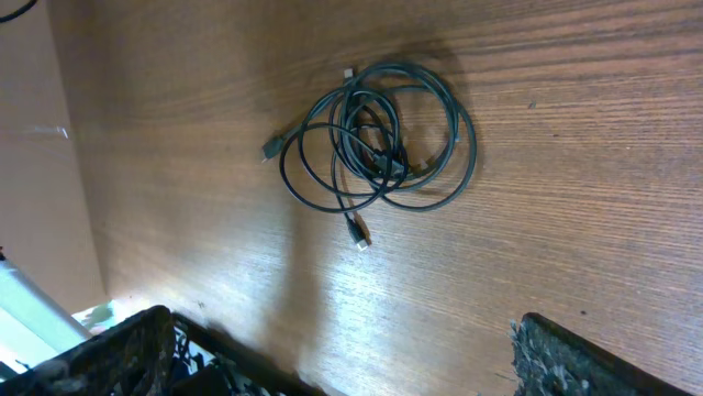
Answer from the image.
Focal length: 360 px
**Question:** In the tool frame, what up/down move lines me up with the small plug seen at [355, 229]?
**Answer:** Down by 8.6 cm

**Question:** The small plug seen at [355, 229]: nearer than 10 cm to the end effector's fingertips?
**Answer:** No

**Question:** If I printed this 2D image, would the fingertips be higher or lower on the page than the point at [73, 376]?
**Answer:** Higher

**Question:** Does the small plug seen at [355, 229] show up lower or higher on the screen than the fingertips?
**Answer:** Higher

